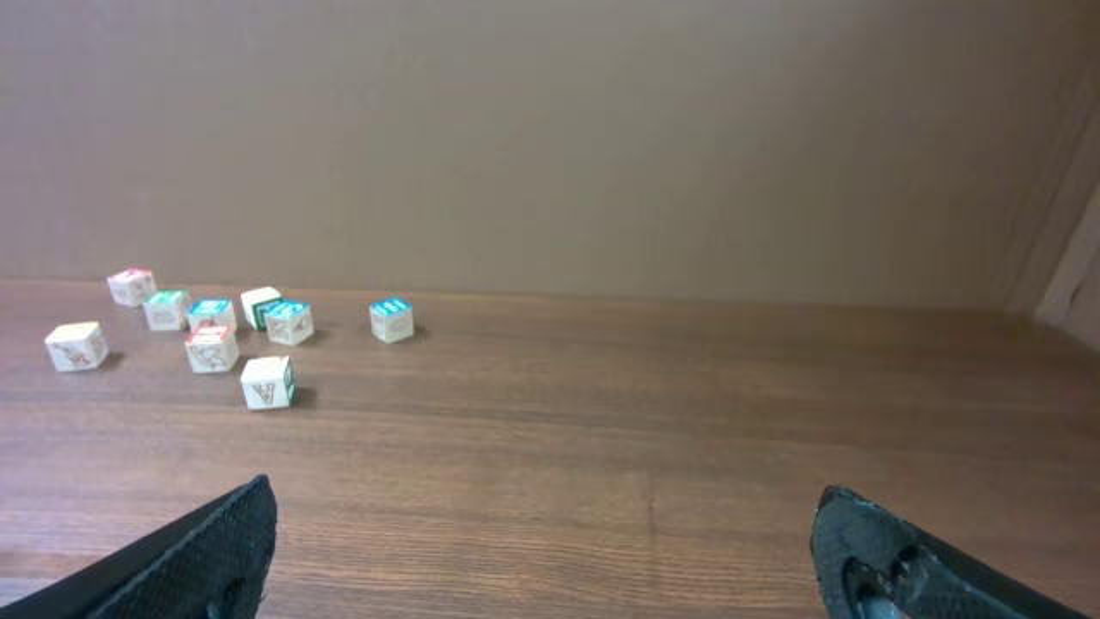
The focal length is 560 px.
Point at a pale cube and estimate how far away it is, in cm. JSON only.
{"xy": [78, 349], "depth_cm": 46.5}
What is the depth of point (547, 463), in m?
0.378
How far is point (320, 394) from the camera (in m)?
0.447
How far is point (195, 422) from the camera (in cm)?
41.2
